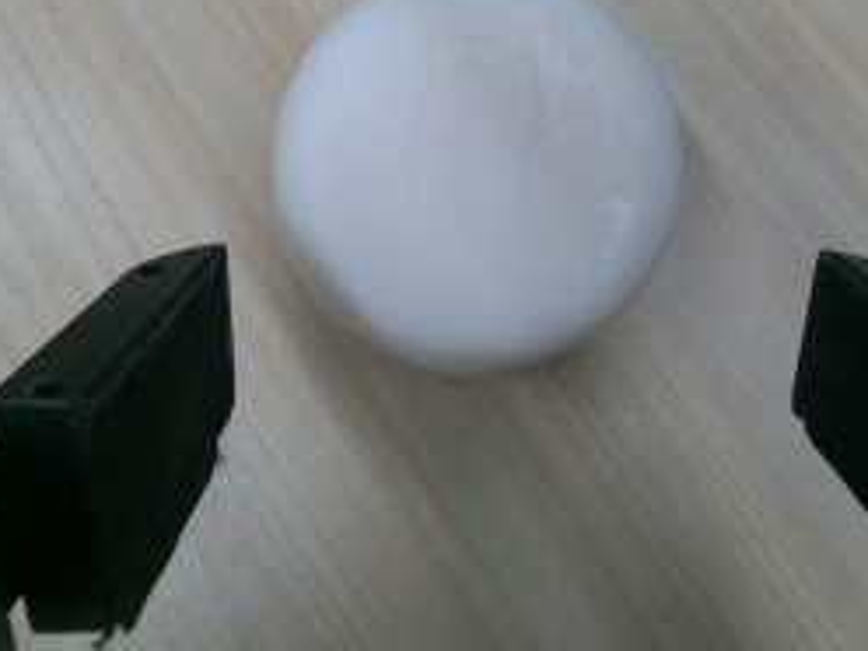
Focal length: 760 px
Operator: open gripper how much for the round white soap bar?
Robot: 6.1 centimetres.
